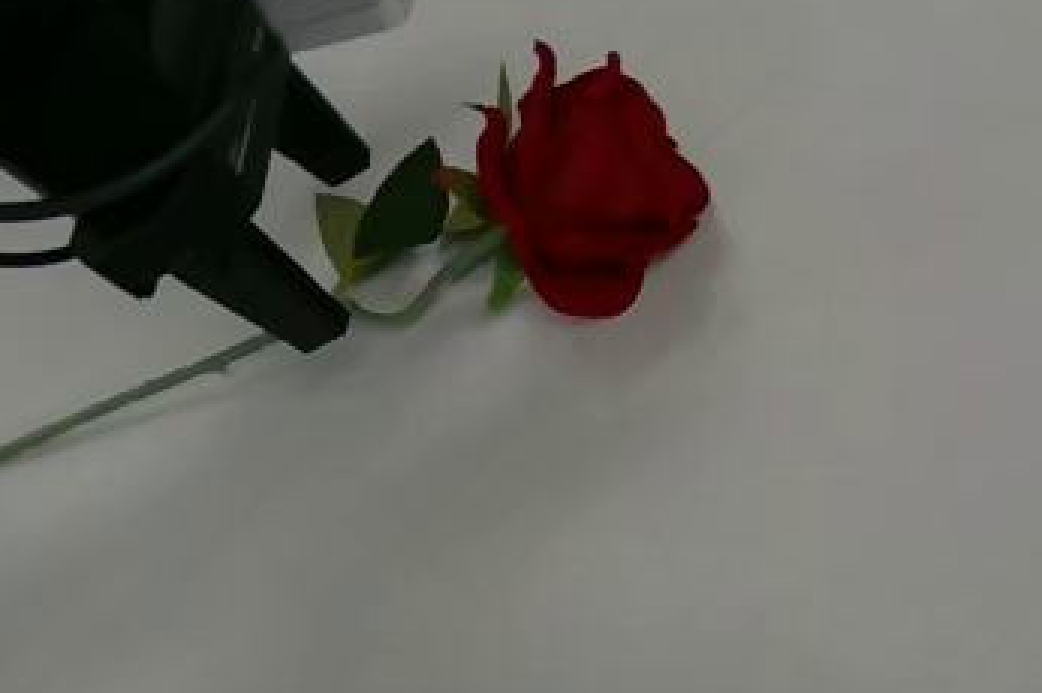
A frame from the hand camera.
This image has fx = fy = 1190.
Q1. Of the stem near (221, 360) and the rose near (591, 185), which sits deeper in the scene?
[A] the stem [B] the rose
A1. [A] the stem

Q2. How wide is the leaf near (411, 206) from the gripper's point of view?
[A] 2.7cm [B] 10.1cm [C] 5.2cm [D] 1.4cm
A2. [A] 2.7cm

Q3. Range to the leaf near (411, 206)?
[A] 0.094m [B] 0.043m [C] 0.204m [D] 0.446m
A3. [D] 0.446m

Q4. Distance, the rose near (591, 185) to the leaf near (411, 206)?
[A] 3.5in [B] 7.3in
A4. [A] 3.5in

